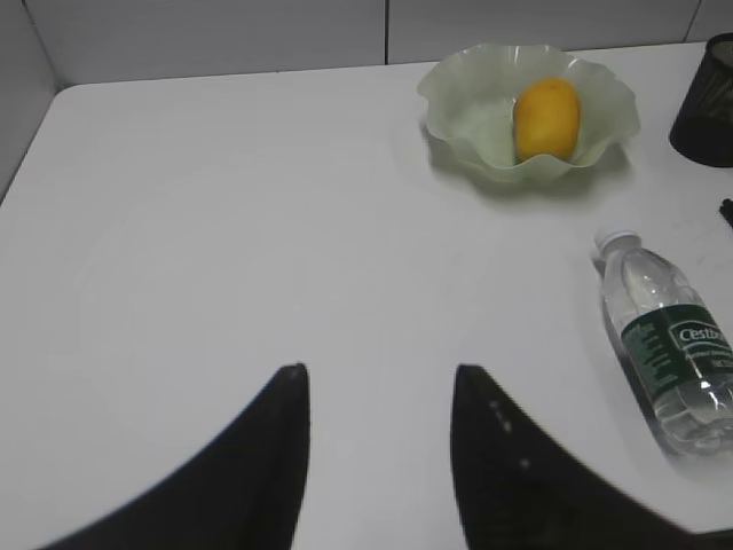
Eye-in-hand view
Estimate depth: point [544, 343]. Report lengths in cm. 41.2 centimeters
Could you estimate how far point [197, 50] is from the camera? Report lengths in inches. 25.9 inches
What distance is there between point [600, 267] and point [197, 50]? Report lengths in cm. 49.8 centimeters
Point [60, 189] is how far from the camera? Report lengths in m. 0.537 meters
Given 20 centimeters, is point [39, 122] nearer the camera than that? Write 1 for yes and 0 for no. 0
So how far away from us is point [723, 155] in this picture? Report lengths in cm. 54.3 centimeters
